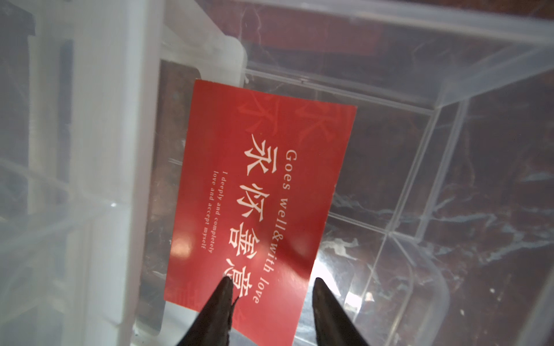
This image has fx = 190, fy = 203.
**Question:** What planar move lines the claw up with the red postcard near (260, 194), no forward motion? No need to be exact.
**Answer:** left 0 in, up 1 in

**Question:** Estimate depth: the red postcard near (260, 194). No need to be exact.
**Answer:** approx. 4 in

